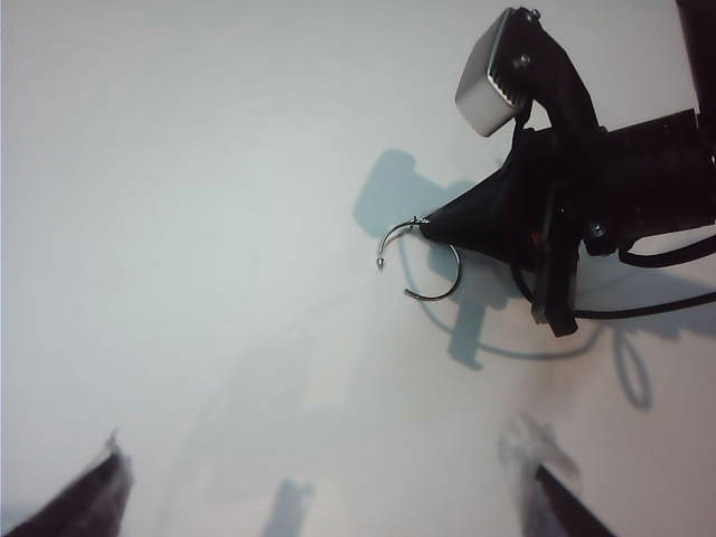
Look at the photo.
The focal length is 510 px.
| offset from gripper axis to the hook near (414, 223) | 3.8 centimetres right and 5.5 centimetres down |
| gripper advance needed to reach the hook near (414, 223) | 24.1 centimetres |
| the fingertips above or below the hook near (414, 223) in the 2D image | below |
